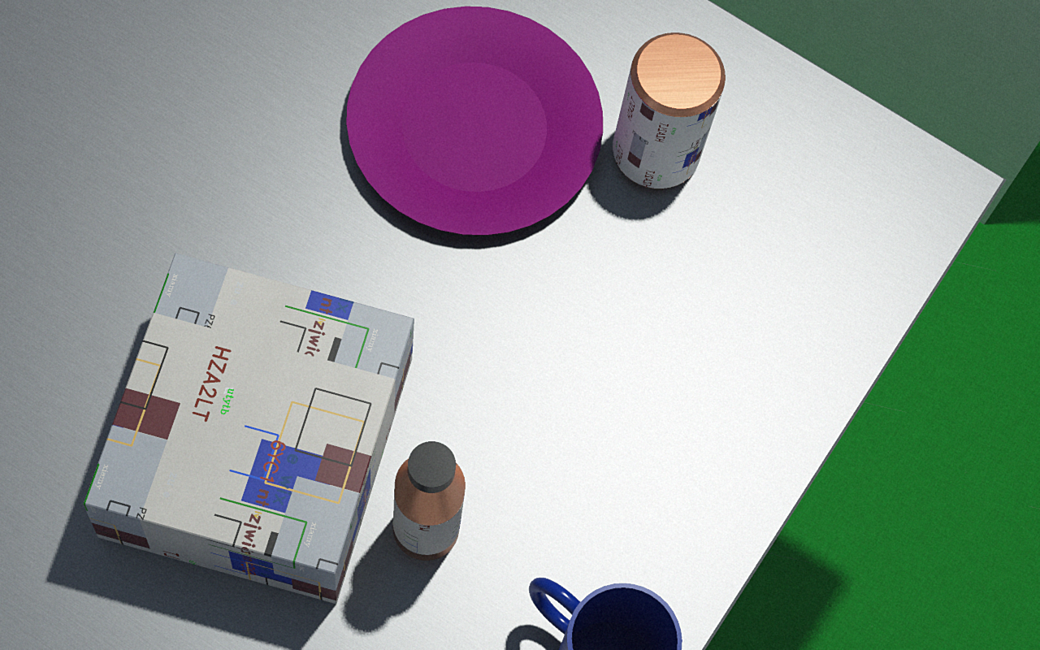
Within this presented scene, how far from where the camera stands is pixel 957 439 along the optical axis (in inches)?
86.51

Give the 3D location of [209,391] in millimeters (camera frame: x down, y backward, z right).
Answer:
(44, -1339, -204)

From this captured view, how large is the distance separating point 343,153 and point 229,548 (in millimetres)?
334

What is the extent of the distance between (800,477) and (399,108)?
40.0cm

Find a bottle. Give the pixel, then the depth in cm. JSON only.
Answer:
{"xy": [428, 502], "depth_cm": 128.3}

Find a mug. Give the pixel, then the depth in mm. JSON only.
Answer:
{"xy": [609, 617], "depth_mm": 1365}

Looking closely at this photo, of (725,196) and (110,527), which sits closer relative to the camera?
(110,527)

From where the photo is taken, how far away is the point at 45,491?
4.554ft

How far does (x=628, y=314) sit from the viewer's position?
4.812 ft

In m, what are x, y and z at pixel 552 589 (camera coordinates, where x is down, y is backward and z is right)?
(0.169, -1.302, 0.021)

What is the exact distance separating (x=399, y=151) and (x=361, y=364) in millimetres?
209

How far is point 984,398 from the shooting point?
2.22 meters

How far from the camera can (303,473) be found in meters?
1.32

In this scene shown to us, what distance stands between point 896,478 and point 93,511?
1095 millimetres

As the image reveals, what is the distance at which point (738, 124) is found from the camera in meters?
1.53

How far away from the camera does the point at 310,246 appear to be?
1.47 meters

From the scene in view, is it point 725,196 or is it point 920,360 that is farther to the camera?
point 920,360

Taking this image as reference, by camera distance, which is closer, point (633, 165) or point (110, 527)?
point (110, 527)

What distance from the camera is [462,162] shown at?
149.9 cm
